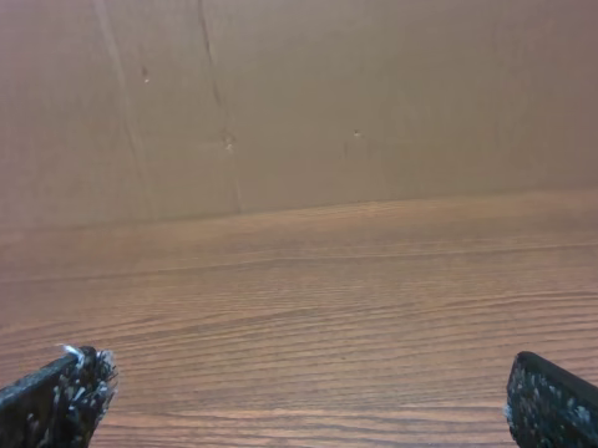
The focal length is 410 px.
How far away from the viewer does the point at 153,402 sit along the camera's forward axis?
1.073 feet

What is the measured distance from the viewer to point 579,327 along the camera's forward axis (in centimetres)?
33.1

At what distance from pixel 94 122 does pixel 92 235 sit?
0.176m

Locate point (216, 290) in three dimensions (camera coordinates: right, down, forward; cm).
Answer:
(-9.3, 7.5, 46.0)

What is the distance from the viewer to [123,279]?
513mm

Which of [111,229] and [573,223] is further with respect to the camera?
[111,229]

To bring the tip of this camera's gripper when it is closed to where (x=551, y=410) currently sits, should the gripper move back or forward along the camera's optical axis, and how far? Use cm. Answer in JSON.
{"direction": "back", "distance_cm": 1.9}

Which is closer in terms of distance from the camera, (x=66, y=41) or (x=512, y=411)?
(x=512, y=411)

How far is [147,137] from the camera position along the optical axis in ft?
2.014

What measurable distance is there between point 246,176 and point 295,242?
0.496 ft

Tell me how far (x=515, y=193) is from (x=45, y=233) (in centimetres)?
75.1

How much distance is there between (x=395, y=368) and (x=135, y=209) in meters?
0.509

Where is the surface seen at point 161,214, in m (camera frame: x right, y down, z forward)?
(-0.224, -0.015, 0.669)

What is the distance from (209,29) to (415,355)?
1.557ft

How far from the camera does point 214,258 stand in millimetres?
527

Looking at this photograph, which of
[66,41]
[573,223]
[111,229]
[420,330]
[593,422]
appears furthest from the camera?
[111,229]

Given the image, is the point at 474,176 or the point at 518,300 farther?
the point at 474,176

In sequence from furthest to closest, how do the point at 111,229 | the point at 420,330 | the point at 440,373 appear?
the point at 111,229
the point at 420,330
the point at 440,373

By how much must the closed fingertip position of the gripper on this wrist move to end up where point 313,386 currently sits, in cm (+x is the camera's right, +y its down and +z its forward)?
(0.8, 9.3, 22.2)

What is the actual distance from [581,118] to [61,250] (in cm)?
76.8

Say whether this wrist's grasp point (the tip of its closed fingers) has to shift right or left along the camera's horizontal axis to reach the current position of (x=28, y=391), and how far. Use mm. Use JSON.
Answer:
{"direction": "left", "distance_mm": 51}

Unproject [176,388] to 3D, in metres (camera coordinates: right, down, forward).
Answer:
(-0.100, 0.136, 0.336)

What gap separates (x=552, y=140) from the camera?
0.553m

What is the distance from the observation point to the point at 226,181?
631 mm

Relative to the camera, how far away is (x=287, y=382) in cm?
32.5

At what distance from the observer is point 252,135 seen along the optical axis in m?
0.595

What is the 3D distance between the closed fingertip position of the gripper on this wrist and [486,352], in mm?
281
